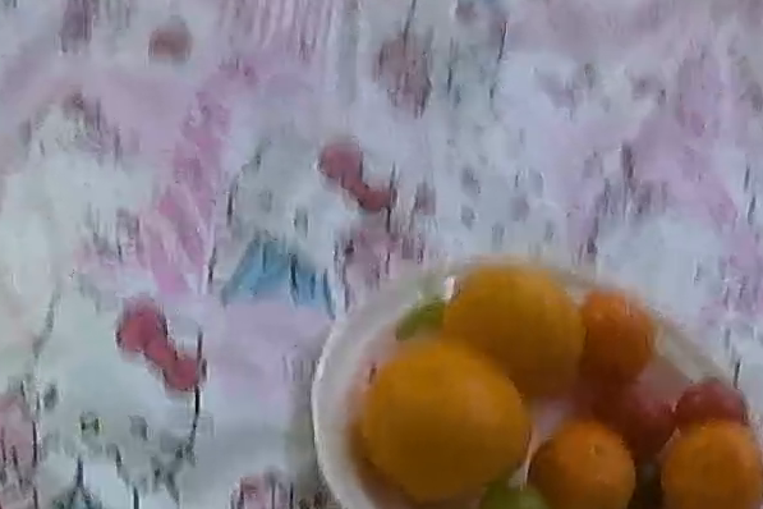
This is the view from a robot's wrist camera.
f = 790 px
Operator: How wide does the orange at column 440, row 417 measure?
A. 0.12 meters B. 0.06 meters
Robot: B. 0.06 meters
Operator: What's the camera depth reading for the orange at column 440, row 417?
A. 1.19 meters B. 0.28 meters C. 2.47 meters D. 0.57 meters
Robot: B. 0.28 meters
